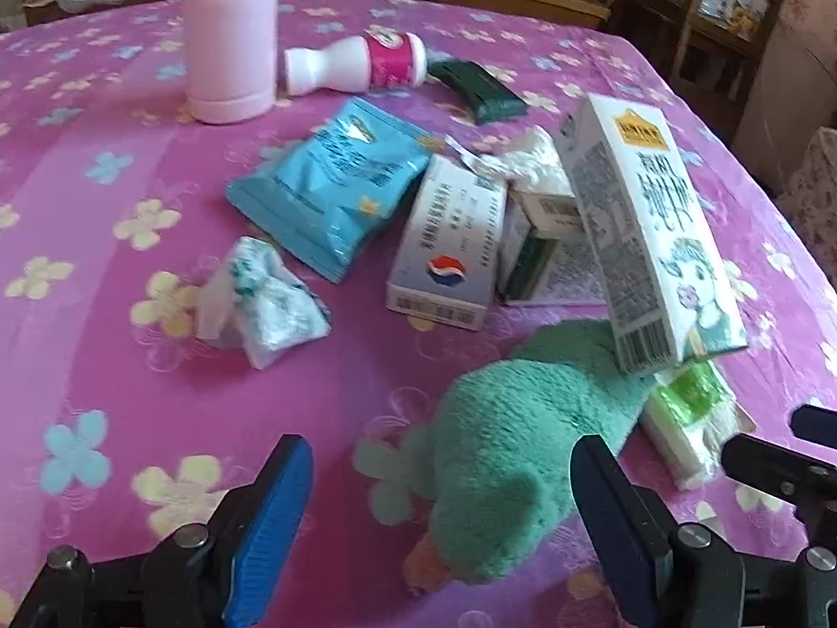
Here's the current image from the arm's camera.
Q1. Explaining to a person looking back at the camera: is the dark green wrapper at [478, 87] on their left or right relative to the tissue pack?
A1. right

Q2. Looking at this photo directly, which side of the picture is the tissue pack on, left or right?
A2. right

Q3. Which way would a fan aimed from the pink bottle at [229, 18] at the dark green wrapper at [478, 87] push the air, left or right as seen by the camera?
A3. right

Q4. Does the pink bottle at [229, 18] fall inside the right half of the frame?
A4. no

Q5. On a centred gripper, which side is a bumper pad against the crumpled wrapper at [260, 306] least needed, right or left?
A5. right

